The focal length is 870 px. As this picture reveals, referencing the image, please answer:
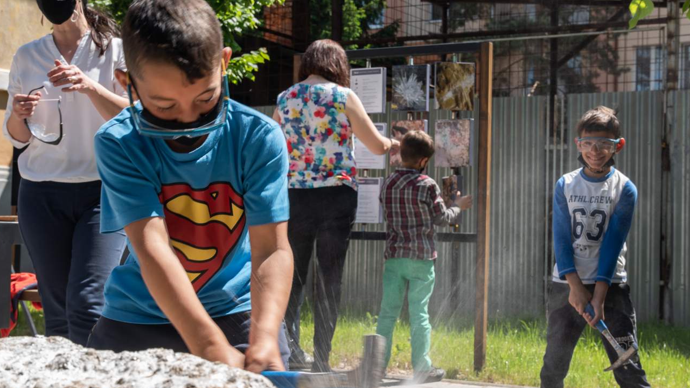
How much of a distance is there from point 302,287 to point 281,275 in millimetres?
3372

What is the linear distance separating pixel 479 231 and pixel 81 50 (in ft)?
11.1

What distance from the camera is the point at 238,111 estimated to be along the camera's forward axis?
2.50 meters

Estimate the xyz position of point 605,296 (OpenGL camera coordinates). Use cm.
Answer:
(132, -52, -438)

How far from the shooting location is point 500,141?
9.68 metres

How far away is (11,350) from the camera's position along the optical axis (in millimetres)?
1473

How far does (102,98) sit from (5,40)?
29.3ft

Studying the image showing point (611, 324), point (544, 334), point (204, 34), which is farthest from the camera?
point (544, 334)

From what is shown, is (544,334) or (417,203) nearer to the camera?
(417,203)

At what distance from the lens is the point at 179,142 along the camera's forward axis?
2.39 meters

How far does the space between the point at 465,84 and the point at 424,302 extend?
66.3 inches

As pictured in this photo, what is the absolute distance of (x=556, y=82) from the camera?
12.6 metres

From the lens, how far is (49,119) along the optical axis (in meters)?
3.41

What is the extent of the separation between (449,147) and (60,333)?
3.55 metres

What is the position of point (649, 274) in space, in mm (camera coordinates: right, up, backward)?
(3175, -833, -8985)

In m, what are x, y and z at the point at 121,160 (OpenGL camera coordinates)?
(-0.60, 0.09, -2.33)

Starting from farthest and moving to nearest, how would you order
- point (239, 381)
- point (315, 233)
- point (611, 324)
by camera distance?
point (315, 233), point (611, 324), point (239, 381)

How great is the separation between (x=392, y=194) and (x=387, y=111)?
177 inches

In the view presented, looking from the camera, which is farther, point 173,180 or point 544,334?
point 544,334

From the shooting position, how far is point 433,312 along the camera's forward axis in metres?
7.52

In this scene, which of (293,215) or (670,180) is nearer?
(293,215)

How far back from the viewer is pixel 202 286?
2469 mm

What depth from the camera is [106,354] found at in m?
1.45
